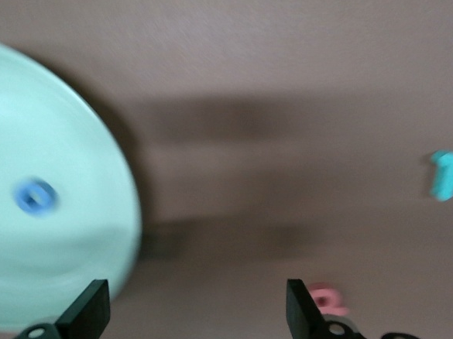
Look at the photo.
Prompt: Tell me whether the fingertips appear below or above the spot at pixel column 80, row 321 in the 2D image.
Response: above

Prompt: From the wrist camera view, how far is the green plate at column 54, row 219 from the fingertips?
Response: 116mm

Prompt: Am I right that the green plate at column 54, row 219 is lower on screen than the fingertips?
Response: no

